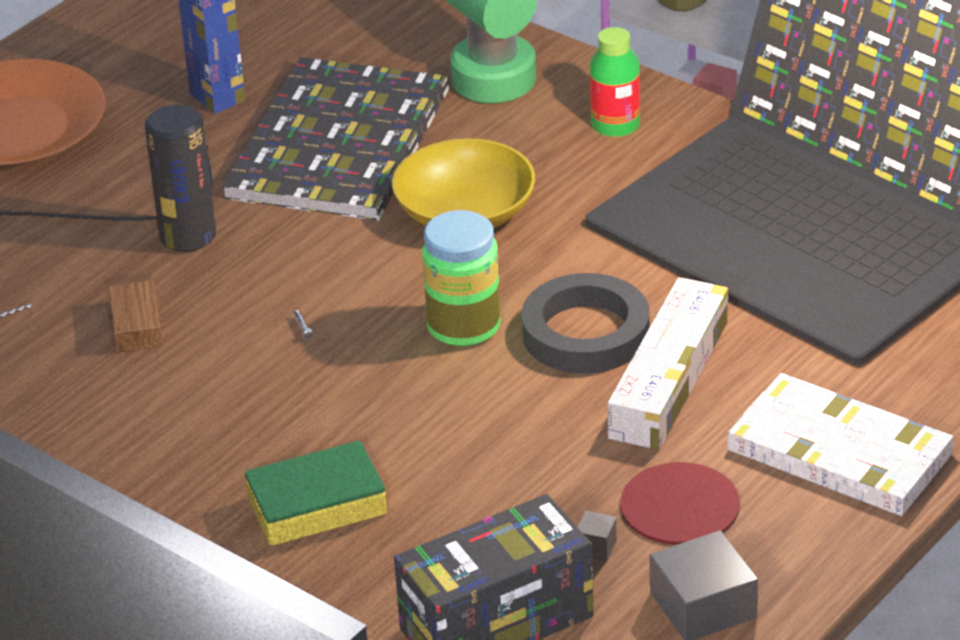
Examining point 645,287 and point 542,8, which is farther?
point 542,8

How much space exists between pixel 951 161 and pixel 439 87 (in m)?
0.522

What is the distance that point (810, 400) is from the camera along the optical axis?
2.537 m

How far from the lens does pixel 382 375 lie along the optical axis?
8.594 ft

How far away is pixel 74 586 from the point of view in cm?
191.6

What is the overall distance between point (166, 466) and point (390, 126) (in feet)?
1.665

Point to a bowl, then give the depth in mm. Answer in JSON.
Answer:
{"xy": [464, 180], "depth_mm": 2834}

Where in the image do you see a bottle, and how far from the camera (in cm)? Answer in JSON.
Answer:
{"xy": [614, 85], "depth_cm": 285.5}

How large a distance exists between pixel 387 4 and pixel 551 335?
1.998 feet

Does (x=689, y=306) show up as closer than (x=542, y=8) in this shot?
Yes

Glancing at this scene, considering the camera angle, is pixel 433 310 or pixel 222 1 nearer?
pixel 433 310

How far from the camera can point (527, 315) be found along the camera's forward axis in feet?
8.657

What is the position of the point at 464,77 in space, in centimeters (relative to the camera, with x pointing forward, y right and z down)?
(293.4, -1.5, -23.7)

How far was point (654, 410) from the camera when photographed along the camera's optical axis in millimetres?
2504

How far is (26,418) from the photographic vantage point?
259.4 cm

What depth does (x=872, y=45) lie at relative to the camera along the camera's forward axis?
277.0 centimetres

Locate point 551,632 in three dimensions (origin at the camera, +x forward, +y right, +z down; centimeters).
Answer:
(235.5, 5.6, 24.6)

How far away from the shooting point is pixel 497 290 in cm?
263.2

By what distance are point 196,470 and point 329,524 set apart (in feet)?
0.466
